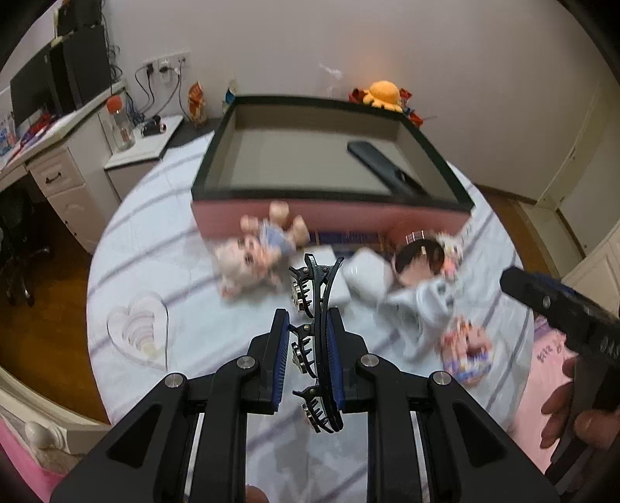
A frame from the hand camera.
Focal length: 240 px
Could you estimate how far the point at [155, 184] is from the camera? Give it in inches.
10
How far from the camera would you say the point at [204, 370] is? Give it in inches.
6
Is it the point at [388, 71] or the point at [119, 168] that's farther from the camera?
point at [388, 71]
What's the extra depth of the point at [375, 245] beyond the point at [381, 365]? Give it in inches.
6
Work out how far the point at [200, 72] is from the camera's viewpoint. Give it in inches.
31
